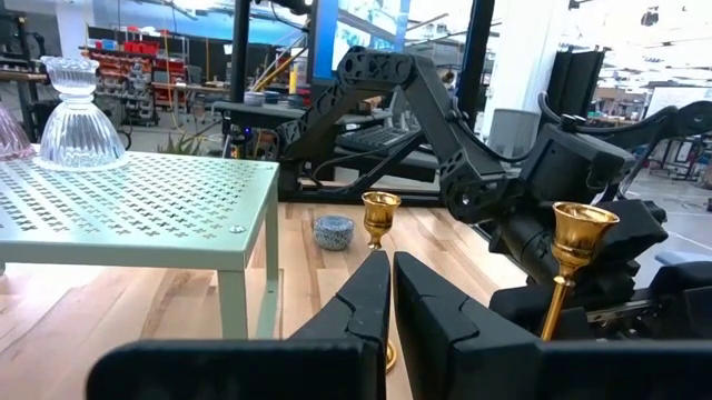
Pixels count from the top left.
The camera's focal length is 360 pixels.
how far ahead of the gripper tips is the brass candlestick at (584, 221) along its axis
Report lengths in inches. Round it. 3 inches.
How far is the brass candlestick at (584, 221) laterally from where the fingertips are? Report lengths in inches. Round it. Right 4 inches.
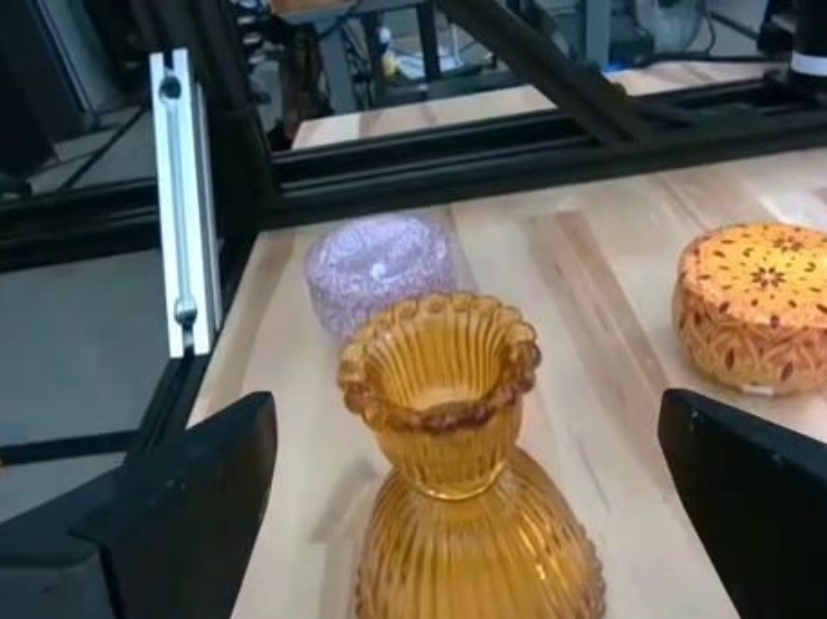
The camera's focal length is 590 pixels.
how far ahead of the gripper tips is the lilac glittery jar candle at (380, 261) along its axis
Report lengths in inches. Round it. 5 inches.
How far is the orange patterned round candle at (779, 288) laterally from where the fingertips are? Report lengths in inches. Round it. Right 4 inches.
